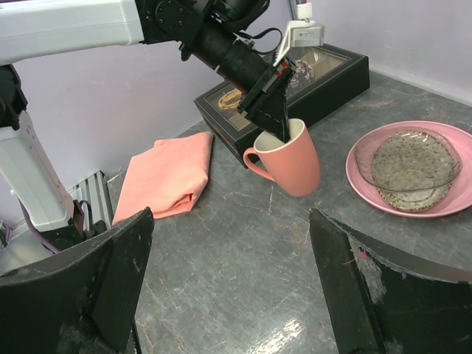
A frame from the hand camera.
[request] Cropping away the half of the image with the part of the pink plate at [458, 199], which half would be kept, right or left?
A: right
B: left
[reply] B
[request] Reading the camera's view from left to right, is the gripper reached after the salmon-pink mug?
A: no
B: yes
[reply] A
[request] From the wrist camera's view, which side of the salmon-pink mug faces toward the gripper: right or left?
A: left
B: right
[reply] A
